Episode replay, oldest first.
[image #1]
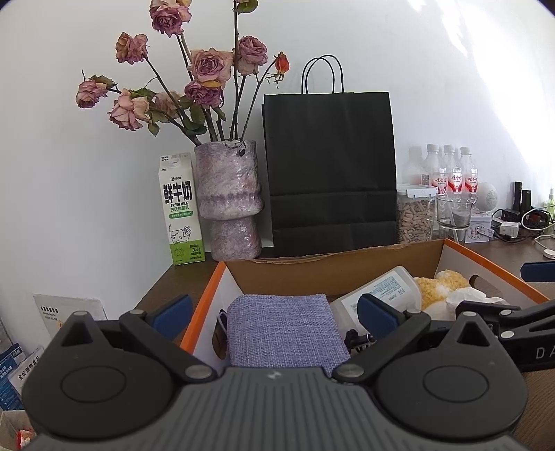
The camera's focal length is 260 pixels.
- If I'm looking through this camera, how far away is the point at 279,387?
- 5.2cm.
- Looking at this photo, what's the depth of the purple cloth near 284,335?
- 16.9cm.
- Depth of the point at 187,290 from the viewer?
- 41.5cm.
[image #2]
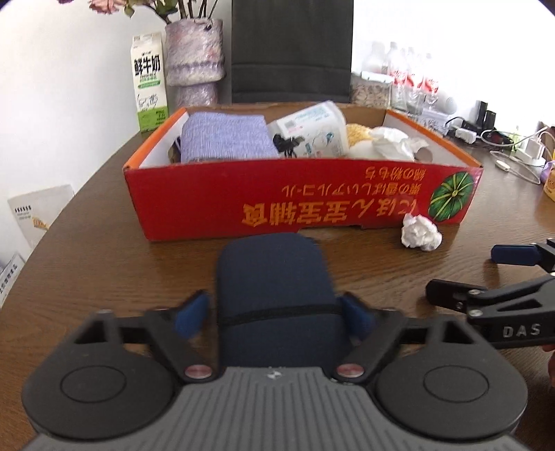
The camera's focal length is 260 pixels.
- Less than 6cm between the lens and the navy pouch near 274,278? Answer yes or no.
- No.
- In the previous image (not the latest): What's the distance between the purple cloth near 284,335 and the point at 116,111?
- 40.3cm.
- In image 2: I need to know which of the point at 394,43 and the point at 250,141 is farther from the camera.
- The point at 394,43.
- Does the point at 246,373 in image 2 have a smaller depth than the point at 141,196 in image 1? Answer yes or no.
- Yes.
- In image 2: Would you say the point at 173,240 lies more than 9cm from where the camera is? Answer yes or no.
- Yes.
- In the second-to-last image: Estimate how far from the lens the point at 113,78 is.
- 50.9cm.
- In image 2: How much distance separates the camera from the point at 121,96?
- 53.0cm.
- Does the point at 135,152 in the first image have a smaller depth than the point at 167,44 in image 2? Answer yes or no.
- No.
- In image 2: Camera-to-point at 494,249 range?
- 18.8cm.
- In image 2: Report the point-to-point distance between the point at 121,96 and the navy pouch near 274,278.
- 68.1cm.
